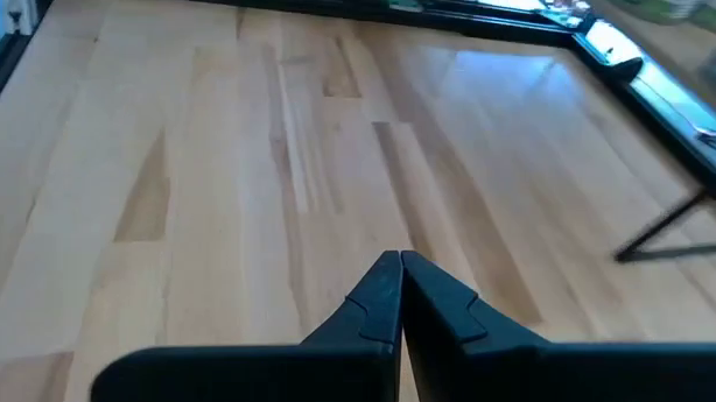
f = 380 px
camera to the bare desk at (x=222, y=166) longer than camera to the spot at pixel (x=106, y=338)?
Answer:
Yes.
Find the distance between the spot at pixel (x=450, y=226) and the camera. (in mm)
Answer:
327 millimetres.
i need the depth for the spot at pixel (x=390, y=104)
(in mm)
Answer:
425 millimetres.
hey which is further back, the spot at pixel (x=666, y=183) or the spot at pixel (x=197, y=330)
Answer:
The spot at pixel (x=666, y=183).
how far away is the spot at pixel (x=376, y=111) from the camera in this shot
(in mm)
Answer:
411 millimetres.
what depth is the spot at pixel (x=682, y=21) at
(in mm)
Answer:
348 millimetres.
